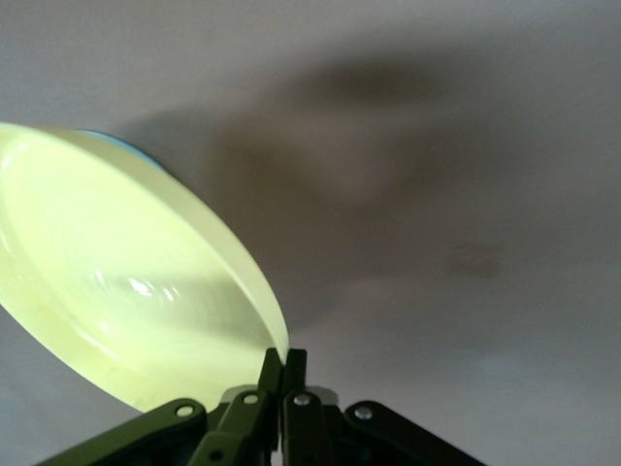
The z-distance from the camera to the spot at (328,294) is 272 mm.
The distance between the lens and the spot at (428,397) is 292 mm.
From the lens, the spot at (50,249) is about 177 mm away.
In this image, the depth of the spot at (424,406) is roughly 298 mm.
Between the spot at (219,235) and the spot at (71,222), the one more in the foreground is the spot at (219,235).
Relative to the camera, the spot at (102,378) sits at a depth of 198 mm.
